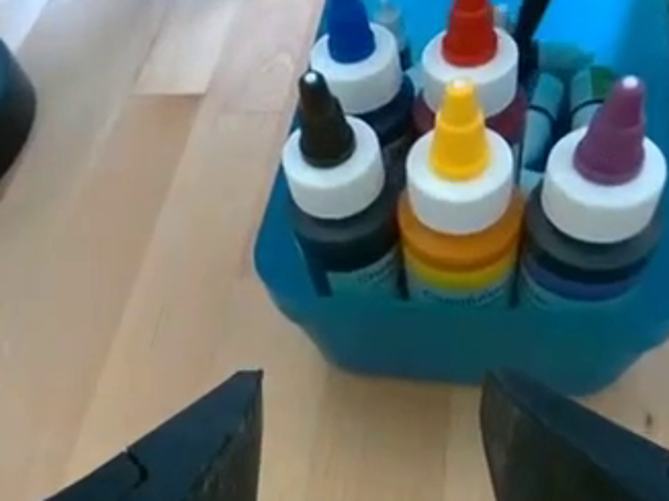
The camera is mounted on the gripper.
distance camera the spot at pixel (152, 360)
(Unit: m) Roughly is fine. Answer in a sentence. Its depth is about 0.27m.
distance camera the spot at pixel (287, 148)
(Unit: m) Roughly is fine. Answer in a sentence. Its depth is about 0.18m.
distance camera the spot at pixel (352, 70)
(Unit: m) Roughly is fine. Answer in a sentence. Its depth is about 0.20m.
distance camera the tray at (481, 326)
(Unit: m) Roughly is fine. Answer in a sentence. Its depth is about 0.20m.
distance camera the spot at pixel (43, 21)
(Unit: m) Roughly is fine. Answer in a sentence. Its depth is about 0.42m.
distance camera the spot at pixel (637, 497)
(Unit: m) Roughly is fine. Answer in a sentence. Its depth is about 0.06m.
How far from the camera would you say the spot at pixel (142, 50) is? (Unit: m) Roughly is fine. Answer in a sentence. The spot at pixel (142, 50) sits about 0.38m away.
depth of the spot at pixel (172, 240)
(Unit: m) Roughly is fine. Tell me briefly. 0.30m or so.
